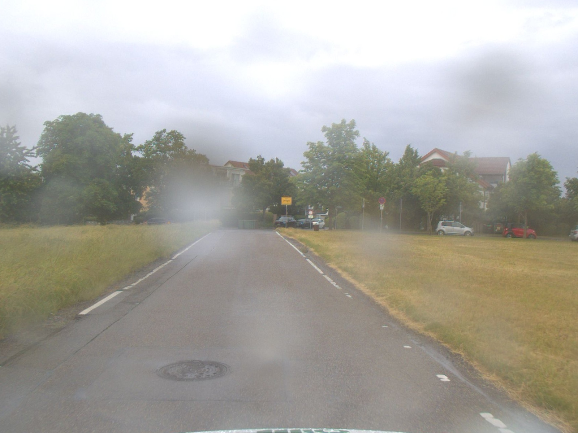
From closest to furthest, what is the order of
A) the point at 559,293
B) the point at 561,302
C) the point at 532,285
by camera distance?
1. the point at 561,302
2. the point at 559,293
3. the point at 532,285

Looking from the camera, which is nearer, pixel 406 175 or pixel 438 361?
pixel 438 361

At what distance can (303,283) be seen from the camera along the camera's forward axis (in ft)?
43.0

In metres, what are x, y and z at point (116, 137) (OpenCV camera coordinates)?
(-16.69, -7.25, 55.81)

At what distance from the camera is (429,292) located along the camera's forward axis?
37.2ft

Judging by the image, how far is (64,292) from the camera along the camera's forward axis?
10416 millimetres

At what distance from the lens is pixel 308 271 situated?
16.0 meters

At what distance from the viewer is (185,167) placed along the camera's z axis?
57.8 m

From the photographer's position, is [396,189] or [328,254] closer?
[328,254]

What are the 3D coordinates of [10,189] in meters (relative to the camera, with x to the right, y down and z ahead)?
(-23.45, -2.14, 48.51)

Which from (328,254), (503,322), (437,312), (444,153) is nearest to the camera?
(503,322)

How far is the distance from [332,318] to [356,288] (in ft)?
13.3

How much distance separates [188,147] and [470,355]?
55.0 metres

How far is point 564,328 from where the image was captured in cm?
782

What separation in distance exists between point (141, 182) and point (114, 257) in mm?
52767

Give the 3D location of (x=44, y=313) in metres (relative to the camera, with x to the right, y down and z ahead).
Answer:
(-3.80, 1.43, 8.98)

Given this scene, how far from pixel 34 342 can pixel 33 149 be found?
49.1 meters

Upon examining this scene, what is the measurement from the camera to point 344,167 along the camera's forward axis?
5177 centimetres

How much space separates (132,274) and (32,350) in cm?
879

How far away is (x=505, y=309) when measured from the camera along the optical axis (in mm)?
9175

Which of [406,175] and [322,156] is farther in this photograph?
[406,175]

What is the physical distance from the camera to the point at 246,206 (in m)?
74.0

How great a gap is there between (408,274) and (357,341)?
7584 mm
